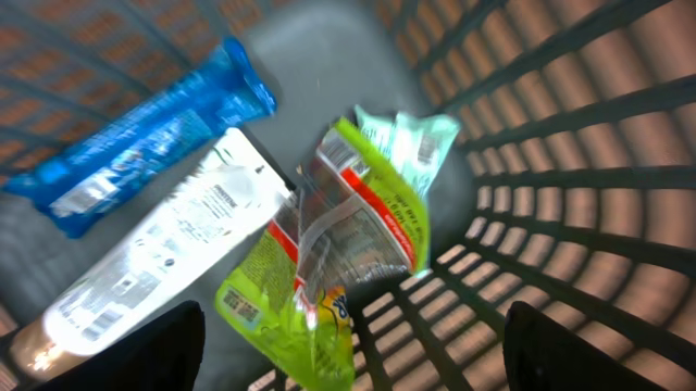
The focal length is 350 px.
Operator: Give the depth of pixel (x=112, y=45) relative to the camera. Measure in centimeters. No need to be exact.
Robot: About 21 cm
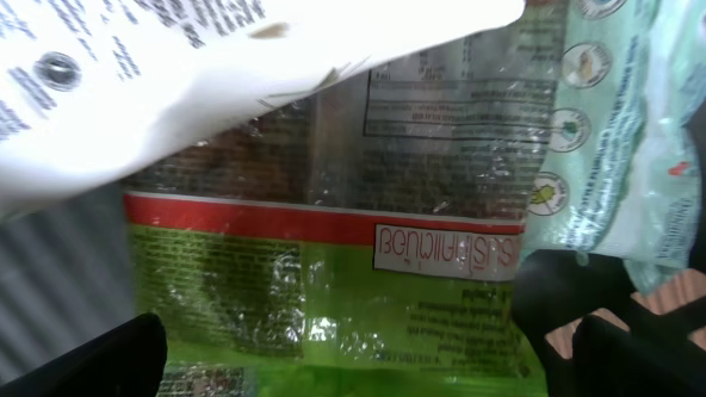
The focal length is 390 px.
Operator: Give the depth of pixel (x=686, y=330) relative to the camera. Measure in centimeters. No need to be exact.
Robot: About 14 cm
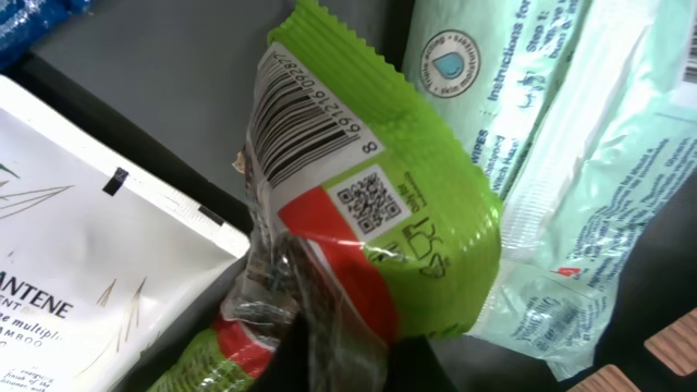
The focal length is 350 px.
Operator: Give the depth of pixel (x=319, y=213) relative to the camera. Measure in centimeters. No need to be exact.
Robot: About 7 cm
